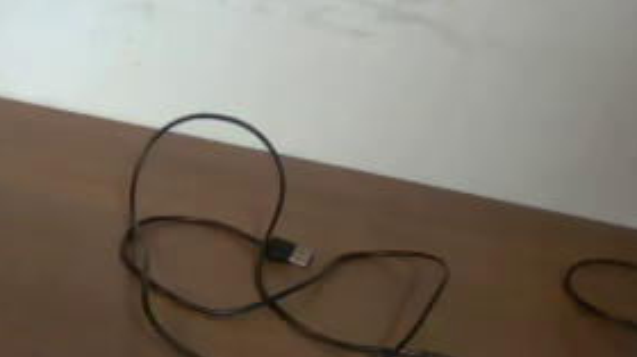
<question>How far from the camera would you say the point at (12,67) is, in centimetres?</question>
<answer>58.9 centimetres</answer>
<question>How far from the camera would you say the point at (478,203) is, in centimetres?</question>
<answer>64.3 centimetres</answer>
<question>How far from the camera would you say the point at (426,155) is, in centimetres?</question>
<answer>64.5 centimetres</answer>
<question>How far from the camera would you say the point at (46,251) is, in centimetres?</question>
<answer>42.0 centimetres</answer>
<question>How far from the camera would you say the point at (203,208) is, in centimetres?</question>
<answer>51.8 centimetres</answer>
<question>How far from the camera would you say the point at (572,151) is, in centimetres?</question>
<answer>65.0 centimetres</answer>
